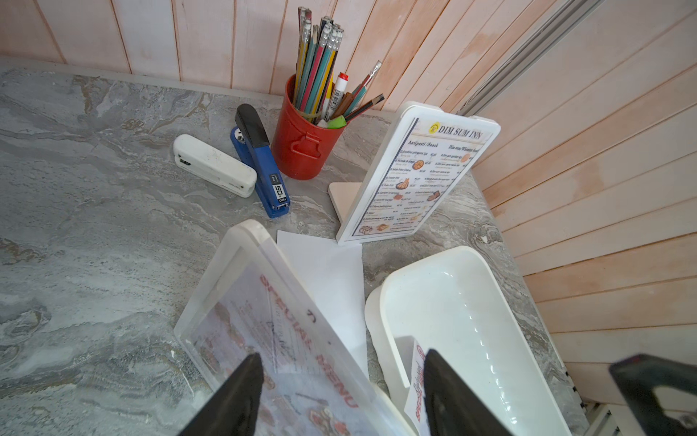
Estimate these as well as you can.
**Quick one: lateral offset from the jaws to the framed DIM SUM INN menu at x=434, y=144 in millimetres?**
108 right

**The blue stapler closer than 500 millimetres to the fingertips?**
yes

**How far forward is the framed DIM SUM INN menu, measured from the fingertips along where the gripper points in millimetres? Just the number.**
233

